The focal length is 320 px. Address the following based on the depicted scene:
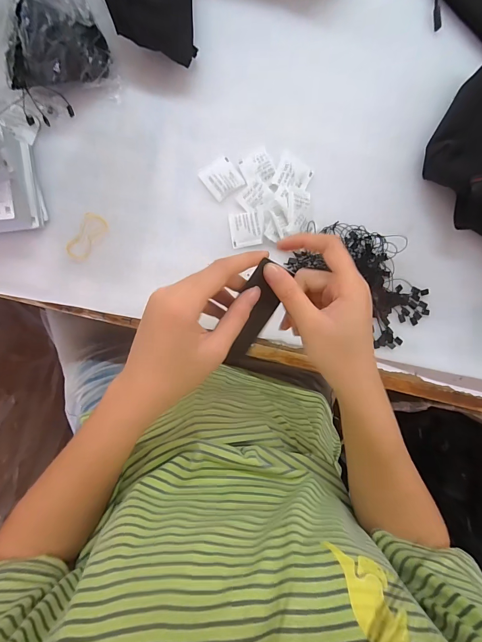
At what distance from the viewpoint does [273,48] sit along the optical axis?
1.238ft

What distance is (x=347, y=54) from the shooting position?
38.9cm

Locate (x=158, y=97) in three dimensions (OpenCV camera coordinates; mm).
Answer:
(-94, -254, 367)

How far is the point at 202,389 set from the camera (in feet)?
1.205

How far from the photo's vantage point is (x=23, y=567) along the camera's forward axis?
251 millimetres

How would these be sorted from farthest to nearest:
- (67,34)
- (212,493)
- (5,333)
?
(5,333) → (67,34) → (212,493)

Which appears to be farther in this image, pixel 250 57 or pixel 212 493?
pixel 250 57

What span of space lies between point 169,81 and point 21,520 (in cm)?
46.4

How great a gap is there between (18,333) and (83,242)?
0.387 metres

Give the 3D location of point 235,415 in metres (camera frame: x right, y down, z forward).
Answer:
(-0.006, 0.101, 0.345)

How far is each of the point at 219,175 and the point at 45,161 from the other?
0.192 metres

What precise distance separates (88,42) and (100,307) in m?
0.273

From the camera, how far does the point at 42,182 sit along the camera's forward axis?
356 millimetres

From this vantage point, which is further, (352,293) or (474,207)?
(474,207)

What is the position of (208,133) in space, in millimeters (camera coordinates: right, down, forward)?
(-38, -219, 377)

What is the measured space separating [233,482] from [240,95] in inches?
16.62

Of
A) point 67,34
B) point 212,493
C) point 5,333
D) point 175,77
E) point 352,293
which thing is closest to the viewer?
point 352,293

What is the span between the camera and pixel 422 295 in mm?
408

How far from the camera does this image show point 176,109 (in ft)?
1.217

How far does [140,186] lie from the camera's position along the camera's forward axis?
361mm

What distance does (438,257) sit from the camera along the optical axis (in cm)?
40.8

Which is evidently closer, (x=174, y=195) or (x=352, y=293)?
(x=352, y=293)

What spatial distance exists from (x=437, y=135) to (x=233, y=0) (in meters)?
0.284
